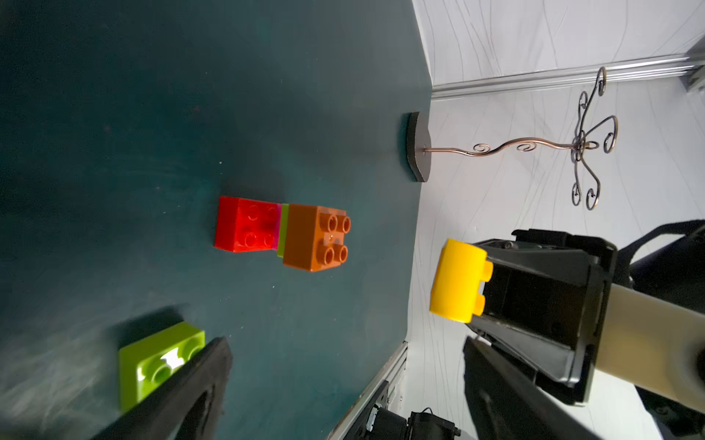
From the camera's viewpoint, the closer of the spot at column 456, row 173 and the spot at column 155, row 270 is the spot at column 155, row 270.
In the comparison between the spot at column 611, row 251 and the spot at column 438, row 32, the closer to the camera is the spot at column 611, row 251.
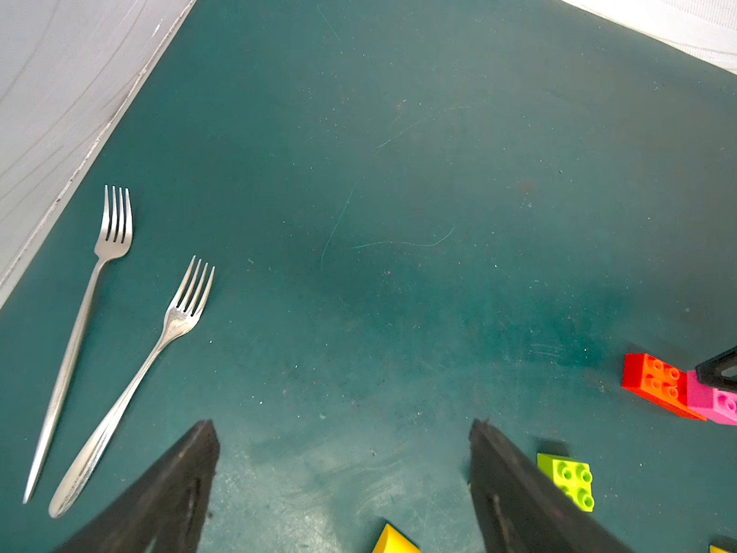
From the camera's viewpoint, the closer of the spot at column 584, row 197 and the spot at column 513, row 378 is the spot at column 513, row 378.
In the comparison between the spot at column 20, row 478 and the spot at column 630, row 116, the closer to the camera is the spot at column 20, row 478.
